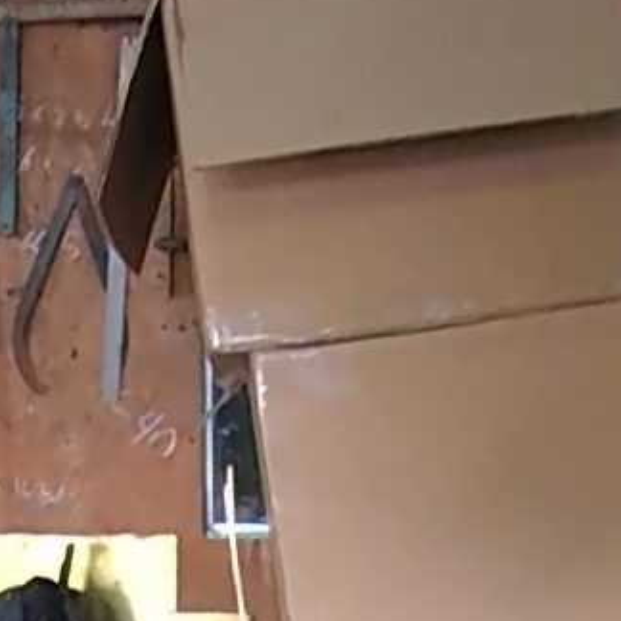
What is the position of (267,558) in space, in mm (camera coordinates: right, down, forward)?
(-72, 413, 1835)

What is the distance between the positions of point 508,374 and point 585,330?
106mm

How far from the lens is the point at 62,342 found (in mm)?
1837

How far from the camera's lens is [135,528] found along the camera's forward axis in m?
1.84

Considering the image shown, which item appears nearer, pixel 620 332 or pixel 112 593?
pixel 620 332

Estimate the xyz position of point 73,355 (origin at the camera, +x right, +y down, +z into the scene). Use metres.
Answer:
(-0.395, 0.075, 1.836)

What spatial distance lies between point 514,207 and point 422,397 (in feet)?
0.76

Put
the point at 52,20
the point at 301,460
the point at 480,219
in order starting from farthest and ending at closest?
the point at 52,20 > the point at 480,219 > the point at 301,460

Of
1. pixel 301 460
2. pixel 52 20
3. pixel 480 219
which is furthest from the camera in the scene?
pixel 52 20

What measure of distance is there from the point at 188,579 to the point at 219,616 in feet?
0.26

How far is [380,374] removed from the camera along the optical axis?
115.1 centimetres

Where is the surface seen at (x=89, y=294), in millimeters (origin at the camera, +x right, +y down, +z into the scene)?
(-366, -27, 1818)

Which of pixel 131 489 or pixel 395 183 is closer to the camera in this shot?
pixel 395 183

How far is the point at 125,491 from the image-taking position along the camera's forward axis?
72.61 inches

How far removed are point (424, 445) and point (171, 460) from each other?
77.6 cm

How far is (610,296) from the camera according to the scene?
1210 mm

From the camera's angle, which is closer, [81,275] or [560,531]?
[560,531]

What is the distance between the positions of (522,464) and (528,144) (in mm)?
345

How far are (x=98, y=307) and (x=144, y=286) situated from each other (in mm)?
86

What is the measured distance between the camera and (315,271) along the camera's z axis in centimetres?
123.3

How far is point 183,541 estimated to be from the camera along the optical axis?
1830 millimetres

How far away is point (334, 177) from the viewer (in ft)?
4.05

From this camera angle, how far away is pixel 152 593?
183.0 cm
